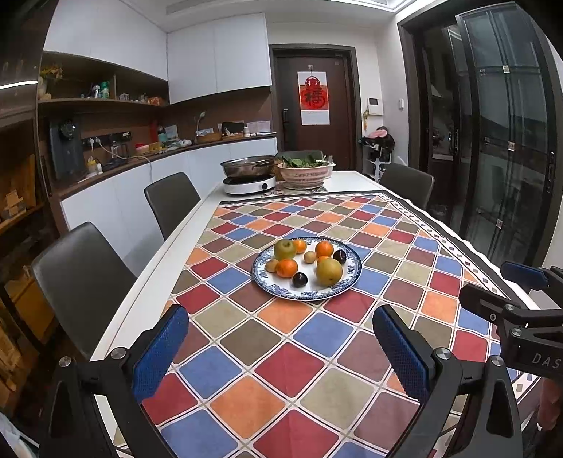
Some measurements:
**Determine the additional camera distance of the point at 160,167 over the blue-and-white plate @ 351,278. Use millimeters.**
1044 millimetres

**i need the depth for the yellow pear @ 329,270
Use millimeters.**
373 millimetres

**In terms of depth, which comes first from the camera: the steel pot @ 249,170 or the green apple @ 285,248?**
the green apple

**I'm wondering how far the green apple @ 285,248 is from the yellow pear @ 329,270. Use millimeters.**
110 millimetres

